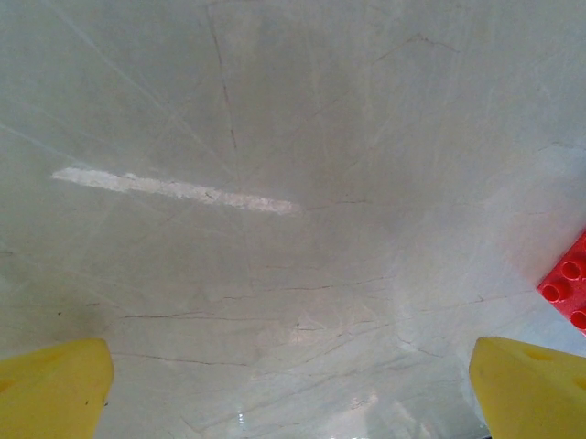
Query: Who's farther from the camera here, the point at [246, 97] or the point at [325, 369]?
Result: the point at [325, 369]
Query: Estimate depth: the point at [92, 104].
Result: 6.1 cm
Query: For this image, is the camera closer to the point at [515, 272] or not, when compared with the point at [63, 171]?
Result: no
